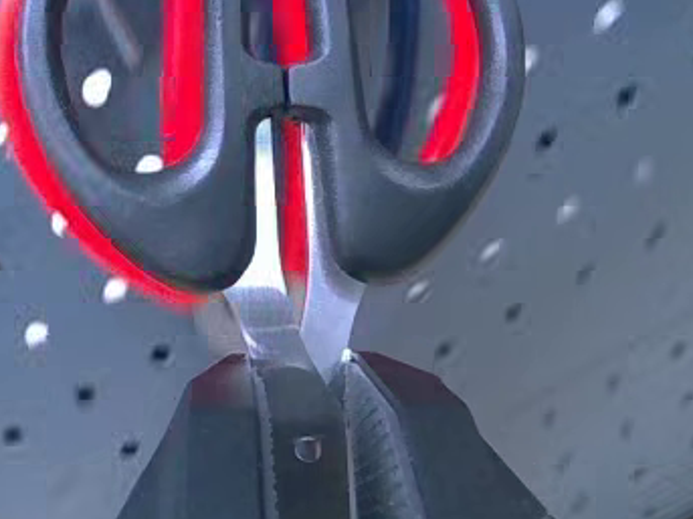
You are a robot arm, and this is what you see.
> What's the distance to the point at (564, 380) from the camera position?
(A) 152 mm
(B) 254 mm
B
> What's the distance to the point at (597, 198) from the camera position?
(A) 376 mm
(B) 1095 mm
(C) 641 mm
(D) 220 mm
D
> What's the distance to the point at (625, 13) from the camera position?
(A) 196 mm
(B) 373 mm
A
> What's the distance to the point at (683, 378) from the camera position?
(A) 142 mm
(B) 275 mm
B
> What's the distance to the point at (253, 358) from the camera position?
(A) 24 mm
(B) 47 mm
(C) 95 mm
C
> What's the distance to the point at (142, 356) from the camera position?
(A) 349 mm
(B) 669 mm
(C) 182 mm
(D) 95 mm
C
